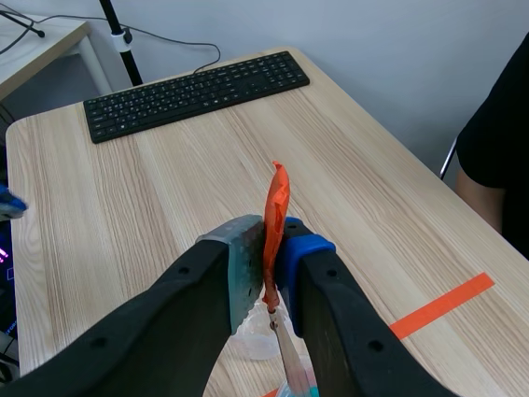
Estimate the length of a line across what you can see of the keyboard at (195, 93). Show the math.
True size ≈ 41.9 cm
Edge pixels: (87, 123), (299, 65)
Apparent size = √((299 − 87)² + (123 − 65)²) = 220 px
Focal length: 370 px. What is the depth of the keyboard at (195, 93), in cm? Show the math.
Distance = focal length × true size / apparent size = 370 × 41.9 / 220 = 70.5 cm
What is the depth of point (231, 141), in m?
0.635
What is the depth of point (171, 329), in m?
0.075
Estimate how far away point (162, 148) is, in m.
0.625
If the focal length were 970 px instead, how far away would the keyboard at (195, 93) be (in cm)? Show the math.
Distance = focal length × true size / apparent size = 970 × 41.9 / 220 = 184.7 cm
